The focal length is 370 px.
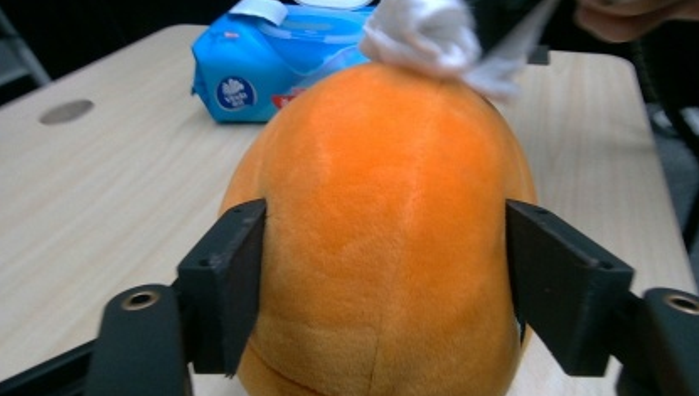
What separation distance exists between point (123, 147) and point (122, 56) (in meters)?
0.243

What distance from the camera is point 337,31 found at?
296 mm

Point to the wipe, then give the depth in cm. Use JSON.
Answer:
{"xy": [426, 29], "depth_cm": 10.2}

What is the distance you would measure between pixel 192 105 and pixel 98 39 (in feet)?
4.958

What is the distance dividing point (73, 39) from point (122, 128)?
1693 millimetres

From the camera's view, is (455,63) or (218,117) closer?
(455,63)

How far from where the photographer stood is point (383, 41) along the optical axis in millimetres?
94

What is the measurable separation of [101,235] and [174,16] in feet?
4.187

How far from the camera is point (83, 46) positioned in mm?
1561

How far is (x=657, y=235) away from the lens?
0.201 metres

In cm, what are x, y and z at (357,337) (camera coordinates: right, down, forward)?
(0.2, 2.8, 7.3)

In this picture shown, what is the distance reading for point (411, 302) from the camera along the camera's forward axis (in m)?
0.073

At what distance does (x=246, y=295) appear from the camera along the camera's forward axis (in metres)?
0.076

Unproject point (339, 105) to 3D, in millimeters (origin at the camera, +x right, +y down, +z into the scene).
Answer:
(-2, -22, 89)

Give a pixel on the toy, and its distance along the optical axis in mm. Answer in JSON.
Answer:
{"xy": [383, 206], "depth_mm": 76}

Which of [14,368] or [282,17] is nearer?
[14,368]

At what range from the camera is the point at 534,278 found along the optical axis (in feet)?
0.259

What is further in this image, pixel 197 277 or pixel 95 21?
pixel 95 21

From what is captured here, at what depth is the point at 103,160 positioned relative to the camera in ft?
0.990
